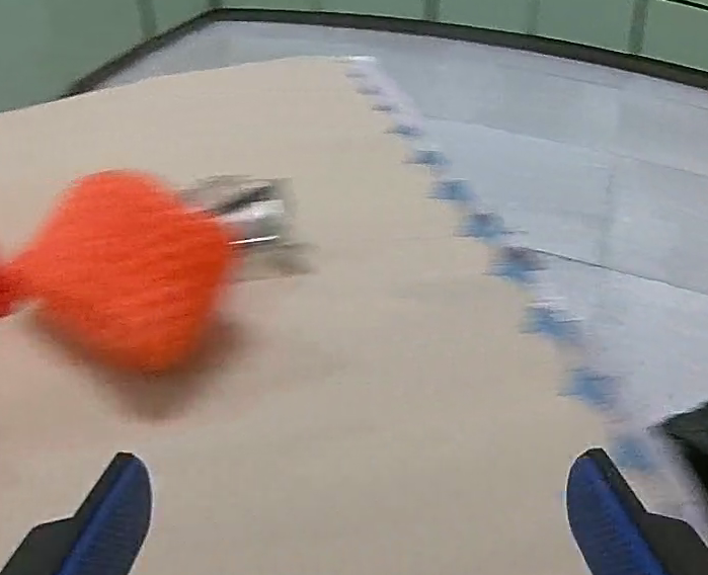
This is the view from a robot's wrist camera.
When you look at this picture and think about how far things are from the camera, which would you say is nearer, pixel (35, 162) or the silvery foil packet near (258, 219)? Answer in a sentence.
Pretty sure it's the silvery foil packet near (258, 219).
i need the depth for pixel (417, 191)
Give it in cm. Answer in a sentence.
That's 34.2 cm.
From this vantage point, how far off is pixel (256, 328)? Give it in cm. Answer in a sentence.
Its depth is about 26.8 cm.
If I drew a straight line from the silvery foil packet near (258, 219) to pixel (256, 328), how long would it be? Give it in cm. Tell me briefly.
6.2 cm or so.
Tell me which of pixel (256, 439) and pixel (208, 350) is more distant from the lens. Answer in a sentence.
Pixel (208, 350) is further away.
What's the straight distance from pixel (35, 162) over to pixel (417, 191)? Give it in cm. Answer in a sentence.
It comes to 27.7 cm.
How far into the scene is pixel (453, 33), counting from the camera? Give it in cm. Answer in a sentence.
I'd estimate 205.3 cm.
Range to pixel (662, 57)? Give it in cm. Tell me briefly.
178.1 cm, roughly.
